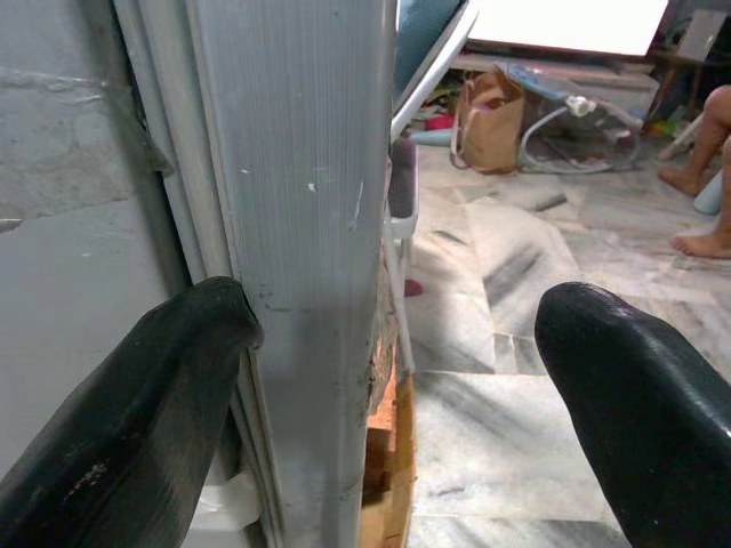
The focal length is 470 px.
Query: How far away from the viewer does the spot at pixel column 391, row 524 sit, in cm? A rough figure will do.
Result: 82
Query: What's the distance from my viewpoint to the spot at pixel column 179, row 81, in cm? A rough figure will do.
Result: 8
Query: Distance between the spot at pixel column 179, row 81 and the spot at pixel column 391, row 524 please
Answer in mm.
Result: 880
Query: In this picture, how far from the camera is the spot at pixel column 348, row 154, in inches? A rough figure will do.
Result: 4
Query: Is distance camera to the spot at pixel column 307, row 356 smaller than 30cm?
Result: yep
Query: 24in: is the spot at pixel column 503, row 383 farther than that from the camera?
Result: yep
